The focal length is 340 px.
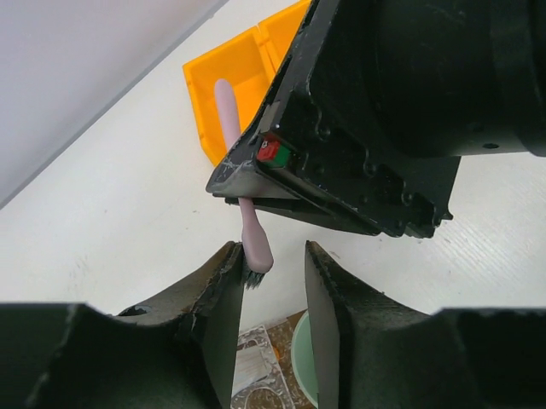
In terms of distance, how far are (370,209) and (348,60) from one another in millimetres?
43

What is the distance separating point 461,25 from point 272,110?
4.6 centimetres

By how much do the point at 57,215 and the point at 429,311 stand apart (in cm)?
61.3

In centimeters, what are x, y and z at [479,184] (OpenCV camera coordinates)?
(23.5, -2.7, 37.7)

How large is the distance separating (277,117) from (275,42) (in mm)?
429

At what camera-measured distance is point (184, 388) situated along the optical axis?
6.4 cm

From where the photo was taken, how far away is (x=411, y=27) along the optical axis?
7.7 cm

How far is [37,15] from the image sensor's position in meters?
0.480

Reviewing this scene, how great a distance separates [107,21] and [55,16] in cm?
7.2

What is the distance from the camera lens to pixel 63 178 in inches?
24.17

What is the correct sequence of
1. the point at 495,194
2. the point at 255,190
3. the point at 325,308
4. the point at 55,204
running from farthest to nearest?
the point at 55,204
the point at 495,194
the point at 255,190
the point at 325,308

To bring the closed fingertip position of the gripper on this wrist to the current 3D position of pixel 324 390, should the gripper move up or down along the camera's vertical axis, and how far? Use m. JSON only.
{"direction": "down", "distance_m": 0.029}

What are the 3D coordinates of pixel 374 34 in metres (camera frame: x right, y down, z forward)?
(0.026, -0.045, 0.087)

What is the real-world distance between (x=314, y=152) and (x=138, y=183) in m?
0.515

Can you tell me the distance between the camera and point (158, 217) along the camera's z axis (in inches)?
20.34

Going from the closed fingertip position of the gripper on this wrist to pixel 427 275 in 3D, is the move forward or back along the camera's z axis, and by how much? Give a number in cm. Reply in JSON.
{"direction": "forward", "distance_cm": 22.2}

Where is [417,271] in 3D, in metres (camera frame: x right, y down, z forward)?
(0.163, 0.072, 0.377)

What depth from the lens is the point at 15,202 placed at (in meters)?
0.644

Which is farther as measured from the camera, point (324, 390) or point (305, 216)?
point (305, 216)

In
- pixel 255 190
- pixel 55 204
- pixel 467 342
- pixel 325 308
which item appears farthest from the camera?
pixel 55 204

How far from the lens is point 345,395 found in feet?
0.224

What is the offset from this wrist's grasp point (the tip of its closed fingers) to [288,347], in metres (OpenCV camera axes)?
(0.017, 0.137, 0.221)

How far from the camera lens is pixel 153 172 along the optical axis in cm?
54.3

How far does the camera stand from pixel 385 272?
0.388m

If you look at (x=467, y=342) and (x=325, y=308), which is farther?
(x=325, y=308)

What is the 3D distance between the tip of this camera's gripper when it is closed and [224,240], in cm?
32.7

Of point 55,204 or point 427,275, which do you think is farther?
point 55,204
